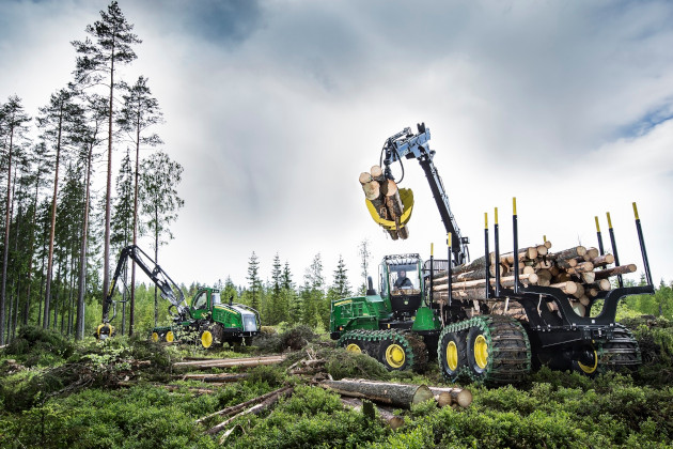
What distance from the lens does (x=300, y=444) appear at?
536 cm

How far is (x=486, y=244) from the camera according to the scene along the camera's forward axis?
27.5 ft

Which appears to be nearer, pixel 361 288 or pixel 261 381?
pixel 261 381

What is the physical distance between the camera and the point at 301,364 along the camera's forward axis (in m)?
10.2

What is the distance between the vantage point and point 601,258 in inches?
308

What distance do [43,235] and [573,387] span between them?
37885mm

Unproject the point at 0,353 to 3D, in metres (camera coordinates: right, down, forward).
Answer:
(-13.63, 5.22, 16.83)

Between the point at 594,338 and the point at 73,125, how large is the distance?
29657 millimetres

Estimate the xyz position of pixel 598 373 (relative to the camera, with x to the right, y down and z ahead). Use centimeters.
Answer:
(497, 282, 786)

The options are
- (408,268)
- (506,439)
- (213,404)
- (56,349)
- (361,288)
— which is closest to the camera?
(506,439)

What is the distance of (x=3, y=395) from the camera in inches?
351

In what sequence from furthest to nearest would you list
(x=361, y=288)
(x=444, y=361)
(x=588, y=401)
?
1. (x=361, y=288)
2. (x=444, y=361)
3. (x=588, y=401)

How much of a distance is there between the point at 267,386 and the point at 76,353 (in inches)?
230

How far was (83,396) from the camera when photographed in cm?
891

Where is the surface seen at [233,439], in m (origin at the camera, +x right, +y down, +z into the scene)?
(-1.52, 3.18, 6.13)

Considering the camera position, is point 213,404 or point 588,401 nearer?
point 588,401

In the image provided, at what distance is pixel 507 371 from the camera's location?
737 cm

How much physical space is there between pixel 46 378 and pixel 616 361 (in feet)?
39.3

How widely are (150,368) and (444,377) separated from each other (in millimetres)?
7745

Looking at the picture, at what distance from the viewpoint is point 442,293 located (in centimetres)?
1120

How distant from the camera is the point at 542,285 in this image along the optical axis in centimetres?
791

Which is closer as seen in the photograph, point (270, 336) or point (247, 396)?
point (247, 396)

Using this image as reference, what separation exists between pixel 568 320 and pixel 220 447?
20.1 feet
